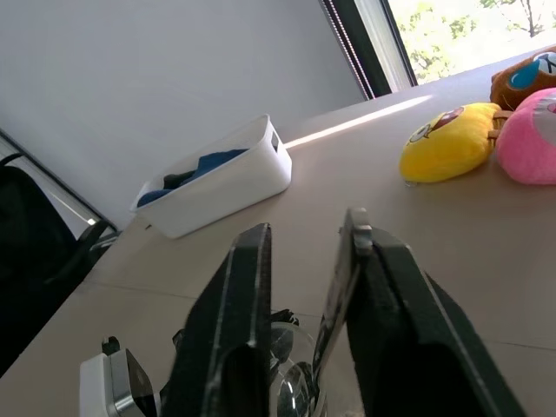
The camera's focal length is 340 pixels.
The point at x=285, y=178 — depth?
46.6 centimeters
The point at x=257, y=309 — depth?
6.2 centimeters
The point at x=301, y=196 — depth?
44.8 centimeters
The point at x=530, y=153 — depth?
24.0 centimeters
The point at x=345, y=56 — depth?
67.8 centimeters
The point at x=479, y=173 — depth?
30.5 centimeters
